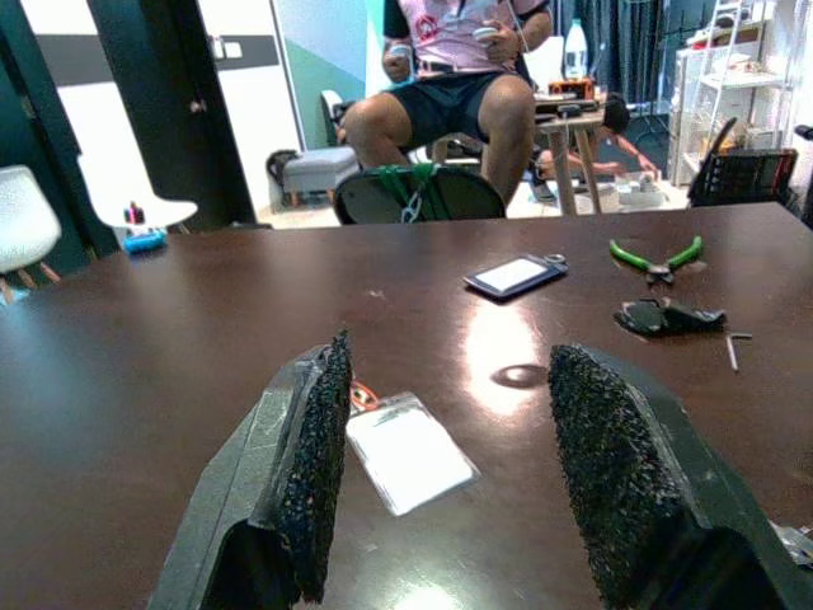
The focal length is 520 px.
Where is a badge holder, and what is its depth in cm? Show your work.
Location: (410, 453)
Opposite edges: (366, 471), (443, 427)
Apparent size = √((443 - 366)² + (471 - 427)²) = 89 px
Real size ≈ 6.4 cm
Distance from the camera = focal length × real size / apparent size = 520 × 6.4 / 89 = 37.4 cm
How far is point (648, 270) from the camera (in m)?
0.550
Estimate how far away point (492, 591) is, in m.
0.257
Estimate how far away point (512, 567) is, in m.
0.267
